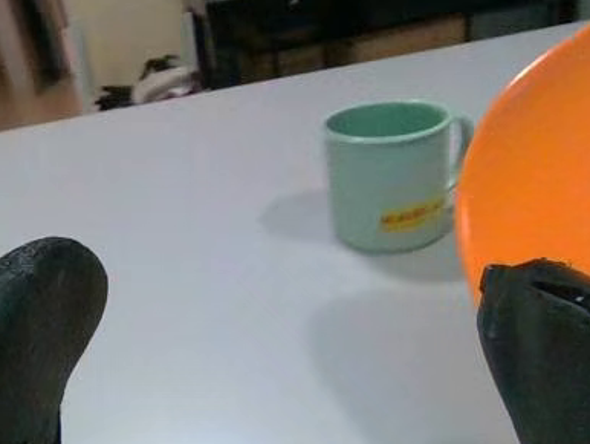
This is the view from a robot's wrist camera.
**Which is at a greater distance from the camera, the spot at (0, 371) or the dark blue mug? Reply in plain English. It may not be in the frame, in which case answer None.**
None

**Find a pale green mug and give the pixel. It may not be in the frame, in which case answer None.**
(396, 175)

